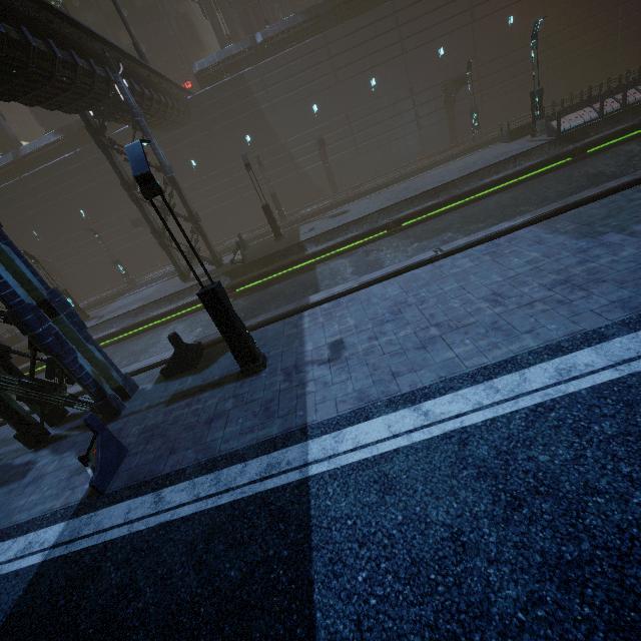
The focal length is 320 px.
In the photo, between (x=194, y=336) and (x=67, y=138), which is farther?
(x=67, y=138)

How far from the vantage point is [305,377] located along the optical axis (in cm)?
739

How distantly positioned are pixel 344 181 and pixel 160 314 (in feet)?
72.2

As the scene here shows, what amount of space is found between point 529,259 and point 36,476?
534 inches

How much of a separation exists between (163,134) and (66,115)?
17.2 m

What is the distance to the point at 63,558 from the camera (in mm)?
5512

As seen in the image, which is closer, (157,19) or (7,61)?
(7,61)

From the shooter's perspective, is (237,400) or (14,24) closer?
(237,400)

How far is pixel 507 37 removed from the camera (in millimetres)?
27469

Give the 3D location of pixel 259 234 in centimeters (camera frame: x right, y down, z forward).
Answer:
(-513, -725, 2712)

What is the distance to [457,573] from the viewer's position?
3.40 m

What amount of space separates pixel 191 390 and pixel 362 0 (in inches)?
1329

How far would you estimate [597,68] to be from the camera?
2891cm

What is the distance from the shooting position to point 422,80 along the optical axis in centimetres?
2830

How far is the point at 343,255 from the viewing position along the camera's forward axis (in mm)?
17578

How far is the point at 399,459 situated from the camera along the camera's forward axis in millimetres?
4766

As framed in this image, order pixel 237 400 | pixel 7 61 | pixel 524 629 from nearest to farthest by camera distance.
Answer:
1. pixel 524 629
2. pixel 237 400
3. pixel 7 61

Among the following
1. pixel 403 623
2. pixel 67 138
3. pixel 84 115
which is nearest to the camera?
pixel 403 623

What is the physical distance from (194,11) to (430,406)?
76.3m

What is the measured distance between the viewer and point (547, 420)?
175 inches

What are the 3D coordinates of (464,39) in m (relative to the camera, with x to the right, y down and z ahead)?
(12.25, -23.95, 27.33)

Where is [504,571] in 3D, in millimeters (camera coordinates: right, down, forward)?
(1876, 2561, 3271)

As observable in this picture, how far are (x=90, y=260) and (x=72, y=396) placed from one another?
102 ft
